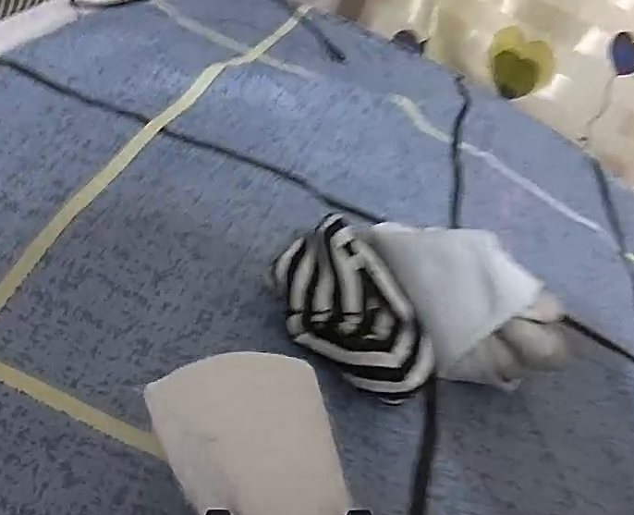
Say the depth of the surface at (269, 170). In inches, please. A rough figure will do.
11 in

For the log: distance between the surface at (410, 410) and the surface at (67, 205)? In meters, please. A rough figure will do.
0.16 m

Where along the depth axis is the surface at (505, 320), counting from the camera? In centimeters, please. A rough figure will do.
22 cm

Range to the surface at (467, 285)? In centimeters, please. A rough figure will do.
22 cm

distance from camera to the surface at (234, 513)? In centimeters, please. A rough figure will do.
12 cm

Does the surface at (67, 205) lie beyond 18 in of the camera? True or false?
False

